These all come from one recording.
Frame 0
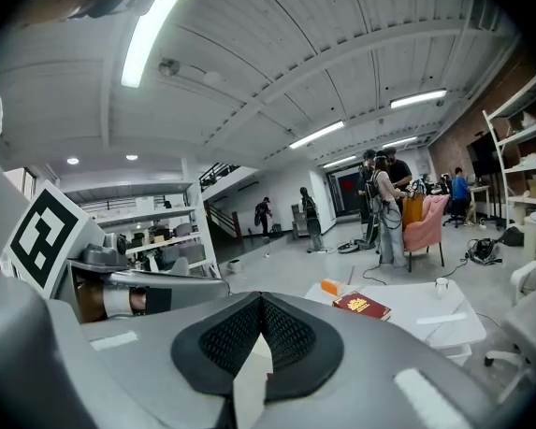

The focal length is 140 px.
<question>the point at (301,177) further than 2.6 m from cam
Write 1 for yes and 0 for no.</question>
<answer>1</answer>
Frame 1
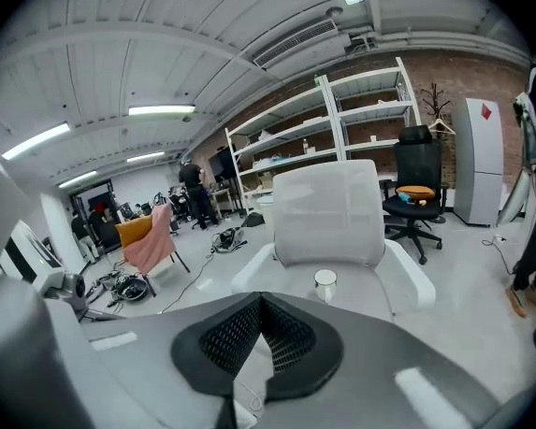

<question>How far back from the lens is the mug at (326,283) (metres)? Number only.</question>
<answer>0.4</answer>
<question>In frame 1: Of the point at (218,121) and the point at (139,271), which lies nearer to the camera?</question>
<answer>point at (139,271)</answer>
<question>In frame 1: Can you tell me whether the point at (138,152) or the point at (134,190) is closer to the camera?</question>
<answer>point at (138,152)</answer>
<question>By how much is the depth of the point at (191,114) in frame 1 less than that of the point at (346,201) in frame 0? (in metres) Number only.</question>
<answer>3.5</answer>
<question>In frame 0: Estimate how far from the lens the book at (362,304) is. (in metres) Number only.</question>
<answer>0.6</answer>
